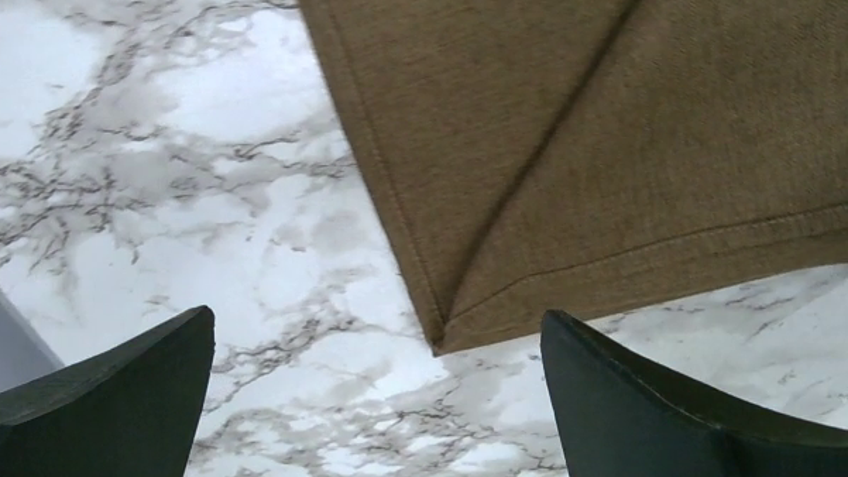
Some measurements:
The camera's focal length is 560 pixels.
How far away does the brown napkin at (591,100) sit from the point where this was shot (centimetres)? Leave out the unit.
22.5
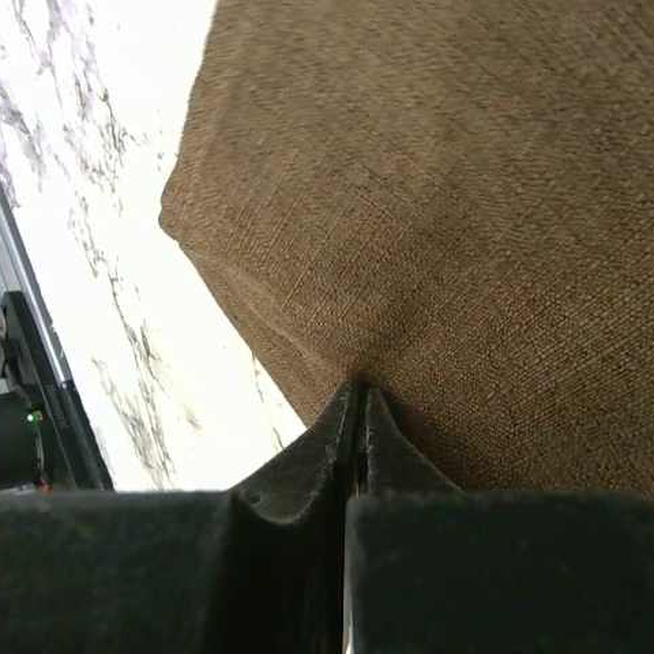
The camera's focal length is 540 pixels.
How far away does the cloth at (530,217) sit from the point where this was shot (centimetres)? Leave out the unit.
10.7
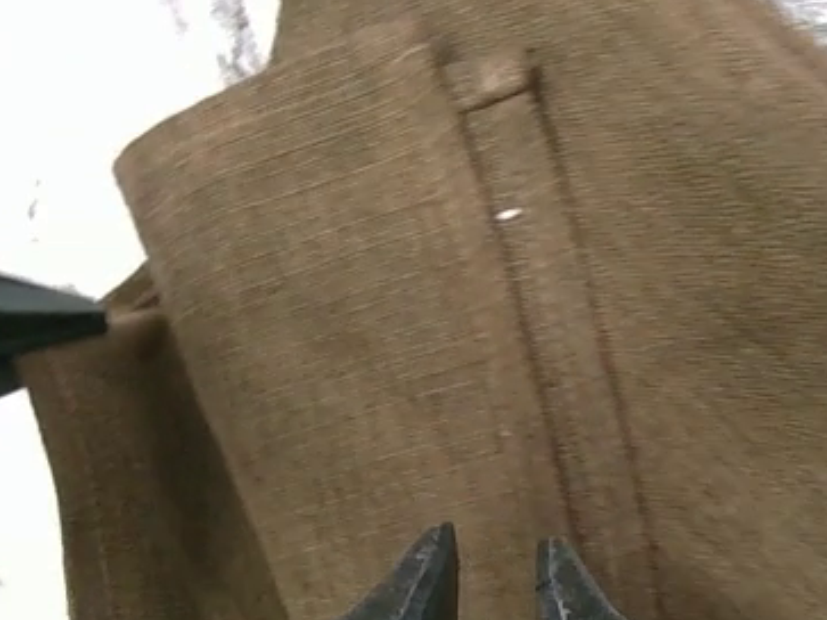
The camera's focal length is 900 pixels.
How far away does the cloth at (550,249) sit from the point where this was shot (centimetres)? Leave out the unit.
17.2
